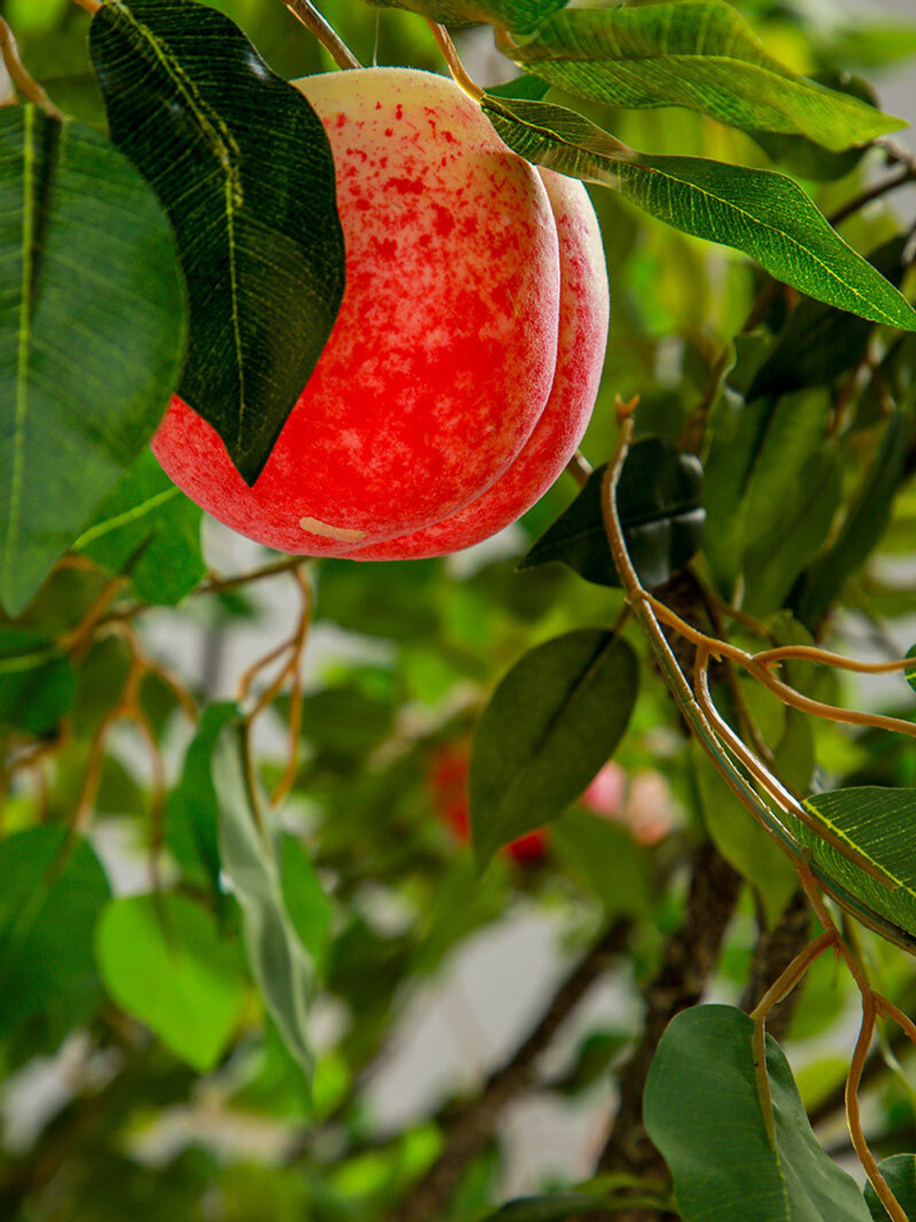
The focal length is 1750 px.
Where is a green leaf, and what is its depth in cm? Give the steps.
Location: (262, 896)
Opposite edges: (223, 730), (308, 1074)
Span in the image = √((308 - 223)² + (1074 - 730)²) = 354 px
Real span ≈ 7.7 cm
Depth = focal length · real span / span in the image = 1750 · 7.7 / 354 = 38.1 cm
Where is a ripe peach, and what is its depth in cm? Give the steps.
Location: (424, 340)
Opposite edges: (351, 552), (490, 127)
Span in the image = √((490 - 351)² + (552 - 127)²) = 447 px
Real span ≈ 7.4 cm
Depth = focal length · real span / span in the image = 1750 · 7.4 / 447 = 29.0 cm
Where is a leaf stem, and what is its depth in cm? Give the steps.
Location: (454, 62)
Opposite edges: (428, 18), (479, 102)
Span in the image = √((479 - 428)² + (102 - 18)²) = 98 px
Real span ≈ 1.7 cm
Depth = focal length · real span / span in the image = 1750 · 1.7 / 98 = 30.4 cm
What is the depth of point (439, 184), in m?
0.287
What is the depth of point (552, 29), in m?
0.269
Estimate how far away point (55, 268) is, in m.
0.243
